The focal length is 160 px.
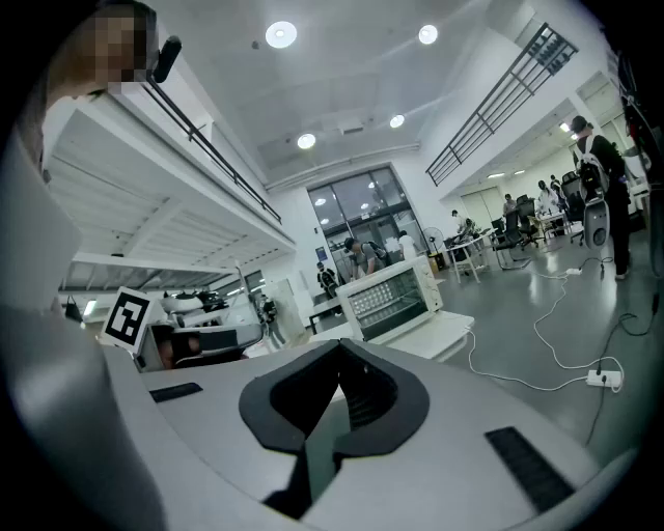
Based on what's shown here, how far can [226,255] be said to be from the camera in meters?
3.387

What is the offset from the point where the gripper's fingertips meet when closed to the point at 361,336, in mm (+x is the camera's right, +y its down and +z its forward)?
(94, 229, 478)

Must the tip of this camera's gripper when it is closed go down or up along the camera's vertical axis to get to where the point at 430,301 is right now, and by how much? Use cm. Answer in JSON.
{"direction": "down", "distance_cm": 10.3}

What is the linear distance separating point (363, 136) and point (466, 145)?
2.990 m

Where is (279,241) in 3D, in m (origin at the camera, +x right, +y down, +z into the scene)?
(-1.413, -0.570, 3.561)

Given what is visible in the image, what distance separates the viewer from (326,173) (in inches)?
193.65

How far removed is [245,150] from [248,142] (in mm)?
224

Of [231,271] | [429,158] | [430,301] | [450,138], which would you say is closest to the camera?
[430,301]

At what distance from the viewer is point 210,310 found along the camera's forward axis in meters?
1.126

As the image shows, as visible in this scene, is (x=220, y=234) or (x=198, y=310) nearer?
(x=198, y=310)

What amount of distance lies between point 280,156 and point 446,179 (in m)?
5.156

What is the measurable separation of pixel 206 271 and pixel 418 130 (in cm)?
669.2

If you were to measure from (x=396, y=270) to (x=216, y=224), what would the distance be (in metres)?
2.853

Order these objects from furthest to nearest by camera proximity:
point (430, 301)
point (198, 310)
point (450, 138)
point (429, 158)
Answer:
point (429, 158), point (450, 138), point (198, 310), point (430, 301)

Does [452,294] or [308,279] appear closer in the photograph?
[452,294]

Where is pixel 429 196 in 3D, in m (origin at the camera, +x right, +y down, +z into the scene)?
(3.049, -2.340, 4.683)

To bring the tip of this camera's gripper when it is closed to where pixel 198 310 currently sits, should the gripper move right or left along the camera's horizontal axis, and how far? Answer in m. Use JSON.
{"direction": "left", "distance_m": 1.126}

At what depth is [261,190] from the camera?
4186mm

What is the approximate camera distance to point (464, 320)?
18.17 inches

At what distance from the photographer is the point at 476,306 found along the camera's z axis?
66.30 inches

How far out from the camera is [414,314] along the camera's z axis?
2.117 ft

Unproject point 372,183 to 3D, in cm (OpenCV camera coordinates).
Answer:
(119.9, -293.3, 517.0)

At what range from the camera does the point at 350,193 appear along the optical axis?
514.9cm

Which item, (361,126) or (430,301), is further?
(361,126)

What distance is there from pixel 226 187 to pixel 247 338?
226.3cm

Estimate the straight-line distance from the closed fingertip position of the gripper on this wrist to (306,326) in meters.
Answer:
4.592

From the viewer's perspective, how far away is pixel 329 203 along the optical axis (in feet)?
16.777
